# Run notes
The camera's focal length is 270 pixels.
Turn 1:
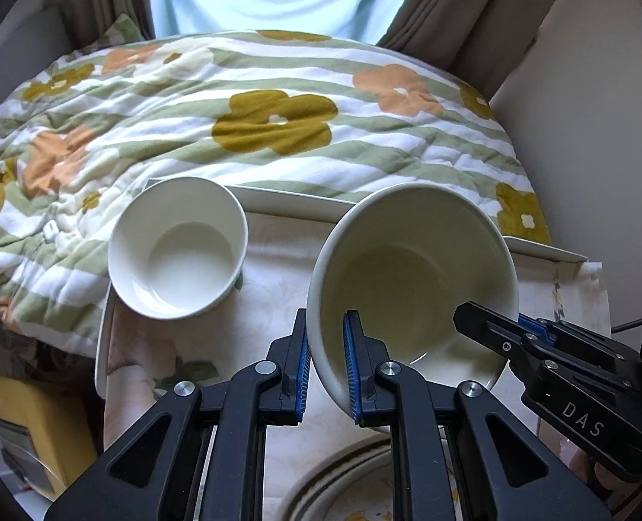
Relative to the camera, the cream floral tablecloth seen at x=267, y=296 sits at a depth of 21.2 centimeters.
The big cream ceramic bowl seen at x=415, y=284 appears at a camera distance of 14.6 centimeters.
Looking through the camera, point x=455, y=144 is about 62.5 centimeters away.
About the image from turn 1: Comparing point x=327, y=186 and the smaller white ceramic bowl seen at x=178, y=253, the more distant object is point x=327, y=186.
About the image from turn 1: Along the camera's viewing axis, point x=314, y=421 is 18.3 centimeters out.
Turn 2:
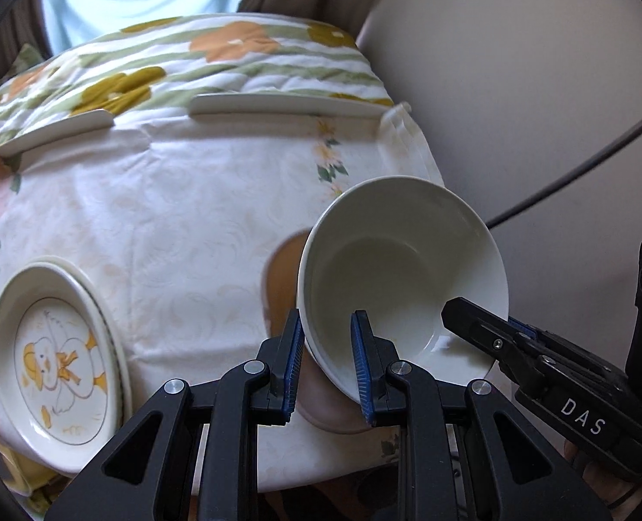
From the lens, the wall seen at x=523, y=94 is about 38.6 centimeters away.
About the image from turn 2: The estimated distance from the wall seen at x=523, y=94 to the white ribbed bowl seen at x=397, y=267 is 62.0 centimeters.
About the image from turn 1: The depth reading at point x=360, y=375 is 7.1 centimeters.
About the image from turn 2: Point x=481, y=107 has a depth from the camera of 51.3 centimeters.
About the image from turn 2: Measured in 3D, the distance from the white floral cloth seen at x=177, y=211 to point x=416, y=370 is 23.6 centimeters.
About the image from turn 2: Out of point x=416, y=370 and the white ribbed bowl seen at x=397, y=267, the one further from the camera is the white ribbed bowl seen at x=397, y=267.
